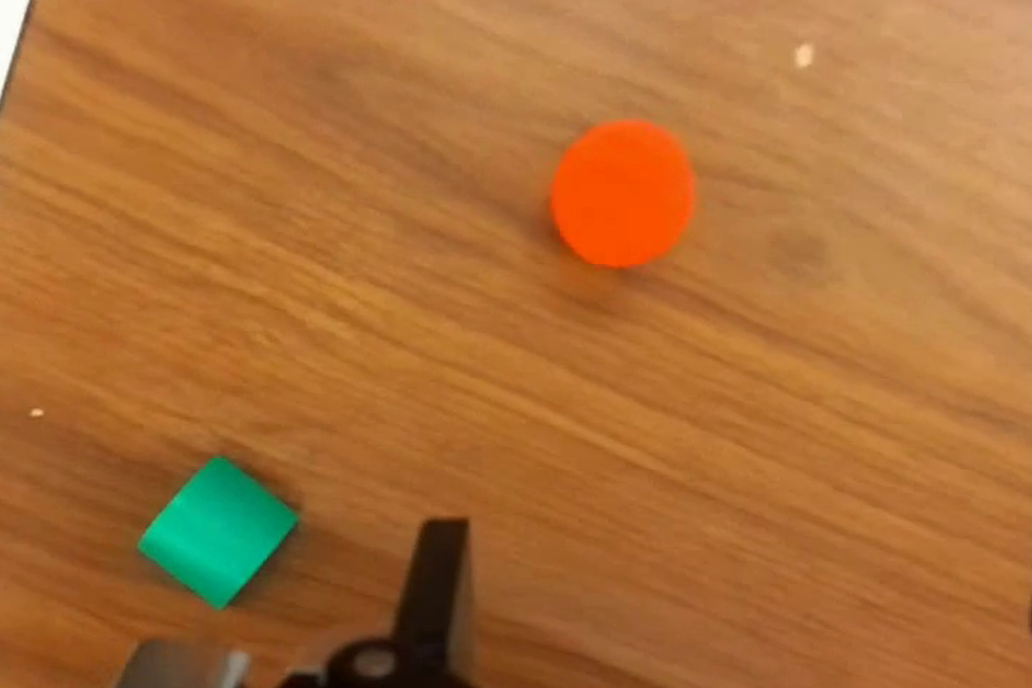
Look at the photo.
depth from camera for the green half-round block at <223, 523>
Close to 29.0cm.
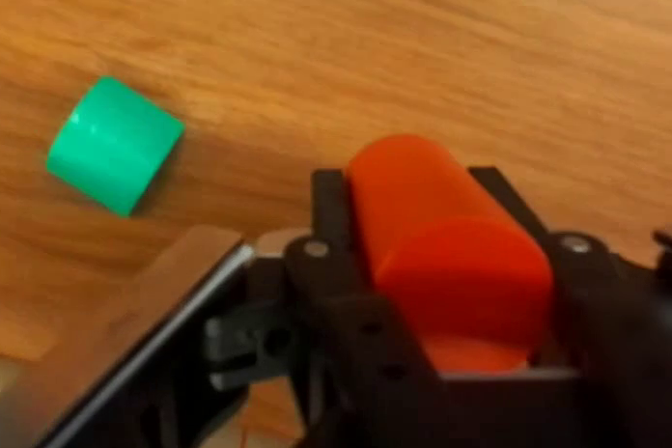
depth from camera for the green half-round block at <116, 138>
Close to 21.2cm.
